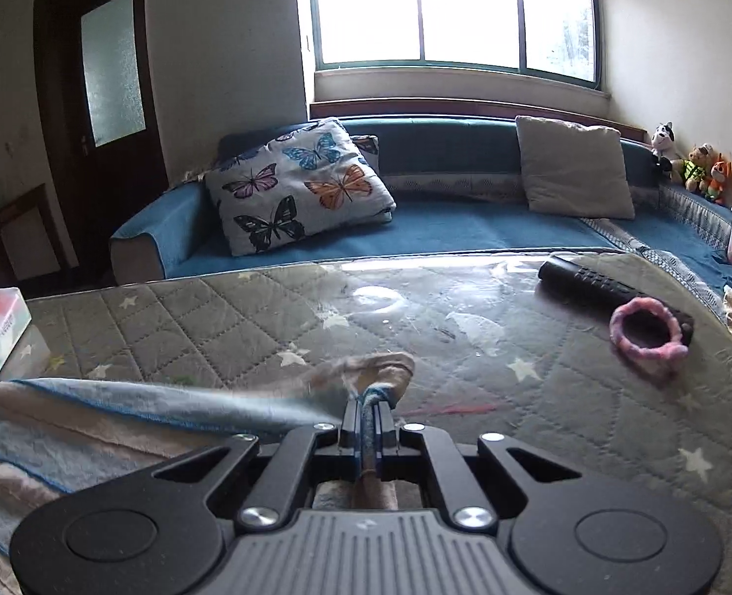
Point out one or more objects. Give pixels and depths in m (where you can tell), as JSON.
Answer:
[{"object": "blue sofa", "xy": [440, 226], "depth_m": 1.291}, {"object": "cloth", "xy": [120, 414], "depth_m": 0.202}, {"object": "pink ring", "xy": [649, 333]}, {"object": "black remote", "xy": [606, 286], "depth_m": 0.275}]

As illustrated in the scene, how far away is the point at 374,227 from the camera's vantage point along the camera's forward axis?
129.7 cm

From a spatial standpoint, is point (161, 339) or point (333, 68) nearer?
point (161, 339)

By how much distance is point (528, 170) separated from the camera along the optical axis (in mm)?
1483

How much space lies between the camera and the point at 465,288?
1.028 feet

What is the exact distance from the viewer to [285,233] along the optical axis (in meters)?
1.20

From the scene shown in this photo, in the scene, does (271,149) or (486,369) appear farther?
(271,149)

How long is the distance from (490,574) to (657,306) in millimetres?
296

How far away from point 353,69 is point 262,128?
0.81 m

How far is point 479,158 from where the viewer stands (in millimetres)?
1513

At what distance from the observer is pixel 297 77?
4.813 feet

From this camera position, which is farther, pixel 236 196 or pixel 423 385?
pixel 236 196

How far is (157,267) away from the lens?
3.291 feet

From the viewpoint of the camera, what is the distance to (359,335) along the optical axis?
26.7 centimetres

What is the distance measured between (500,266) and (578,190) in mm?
1431

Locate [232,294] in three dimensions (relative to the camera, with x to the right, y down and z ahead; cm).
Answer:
(-12.5, -0.4, 32.7)

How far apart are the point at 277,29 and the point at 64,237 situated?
1786 mm

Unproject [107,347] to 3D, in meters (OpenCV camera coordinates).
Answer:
(-0.236, 0.042, 0.270)
